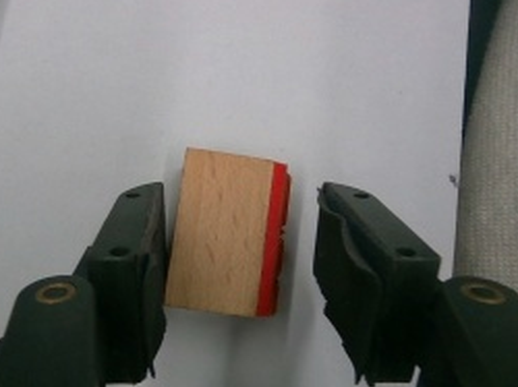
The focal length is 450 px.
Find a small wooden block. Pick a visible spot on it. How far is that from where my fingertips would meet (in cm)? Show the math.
Where the fingertips would meet: pixel (251, 246), depth ≈ 11.2 cm
Small wooden block: pixel (228, 239), depth ≈ 10.0 cm
Forward = object depth − fingertip depth = 10.0 − 11.2 = -1.2 cm
Right of the fingertips ≈ -0.6 cm
Down from the fingertips ≈ -0.2 cm
Straight-line distance = √(forward² + right² + down²) = √((-1.2)² + (-0.6)² + (-0.2)²) = 1.4 cm
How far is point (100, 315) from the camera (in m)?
0.071
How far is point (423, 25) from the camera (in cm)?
12.9
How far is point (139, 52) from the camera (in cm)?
11.9
